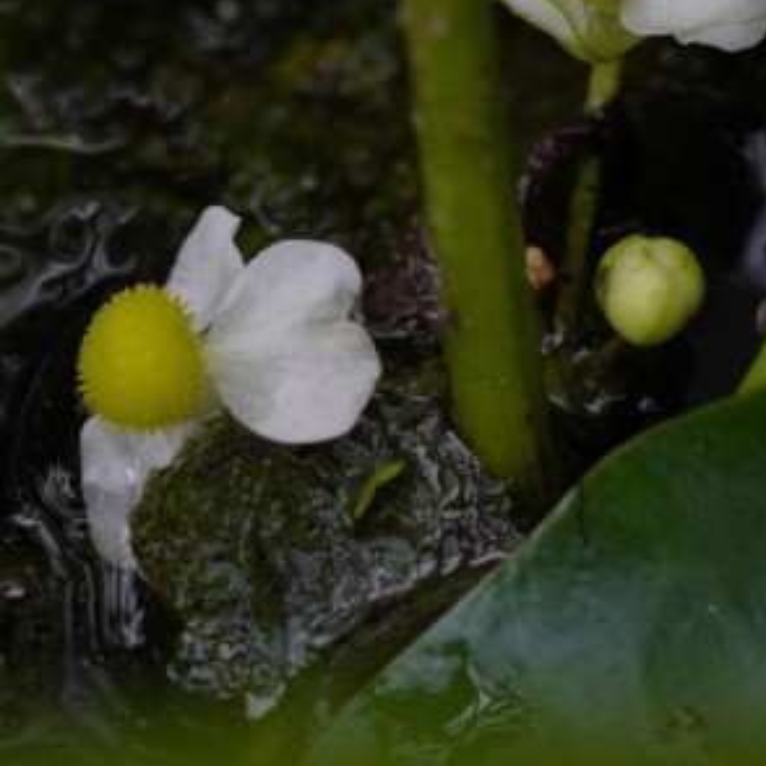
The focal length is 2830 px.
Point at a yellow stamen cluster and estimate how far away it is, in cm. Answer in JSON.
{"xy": [141, 360], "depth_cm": 25.0}
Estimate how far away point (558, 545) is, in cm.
23.8
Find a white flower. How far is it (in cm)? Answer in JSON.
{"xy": [217, 360], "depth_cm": 25.4}
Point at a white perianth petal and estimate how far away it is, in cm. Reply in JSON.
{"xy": [293, 345], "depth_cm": 25.1}
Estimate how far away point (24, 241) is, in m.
0.312
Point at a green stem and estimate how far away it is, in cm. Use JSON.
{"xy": [584, 207], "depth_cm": 28.0}
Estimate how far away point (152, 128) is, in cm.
32.9
